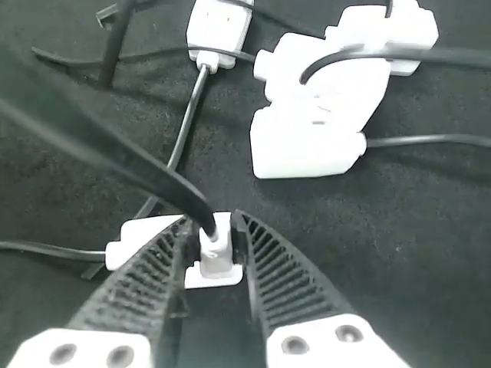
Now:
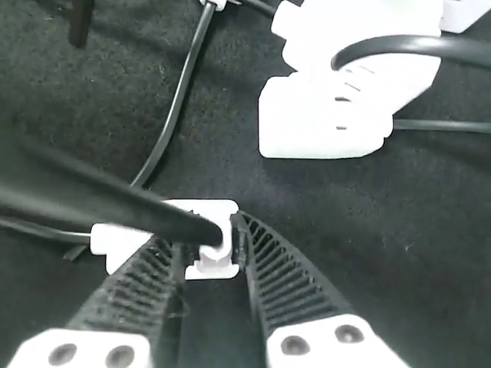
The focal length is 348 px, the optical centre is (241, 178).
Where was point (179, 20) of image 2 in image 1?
[180, 79]
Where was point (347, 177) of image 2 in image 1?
[334, 191]
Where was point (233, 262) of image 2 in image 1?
[234, 263]
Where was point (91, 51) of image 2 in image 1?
[110, 106]
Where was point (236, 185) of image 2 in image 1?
[236, 204]
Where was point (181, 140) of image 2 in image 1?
[186, 169]
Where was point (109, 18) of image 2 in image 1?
[124, 81]
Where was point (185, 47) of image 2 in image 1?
[186, 98]
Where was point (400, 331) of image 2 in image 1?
[407, 332]
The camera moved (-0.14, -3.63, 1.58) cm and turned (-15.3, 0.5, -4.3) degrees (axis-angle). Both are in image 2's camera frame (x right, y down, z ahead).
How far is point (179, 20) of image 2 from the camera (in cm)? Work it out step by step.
Match in image 1: (180, 79)
Lens distortion: small
With the camera's turn undone = (180, 79) rotated by (15.3, -0.5, 4.3) degrees = (181, -38)
Disparity in y = -38 − 20 = -58 px
Pixels from centre = -38 − 178 = -216 px
Depth = (focal length × move down − pixels from centre × move ahead) / disparity = (348 × (-3.63) − (-216) × 1.58) / (-58) = (-1263.24 − (-341.28)) / (-58) = -921.96 / (-58) = 15.9 cm
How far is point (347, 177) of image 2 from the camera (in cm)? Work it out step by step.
Match in image 1: (334, 191)
Lens distortion: small
With the camera's turn undone = (334, 191) rotated by (15.3, -0.5, 4.3) degrees = (335, 104)
Disparity in y = 104 − 177 = -73 px
Pixels from centre = 104 − 178 = -74 px
Depth = (focal length × move down − pixels from centre × move ahead) / disparity = (348 × (-3.63) − (-74) × 1.58) / (-73) = (-1263.24 − (-116.92)) / (-73) = -1146.32 / (-73) = 15.7 cm
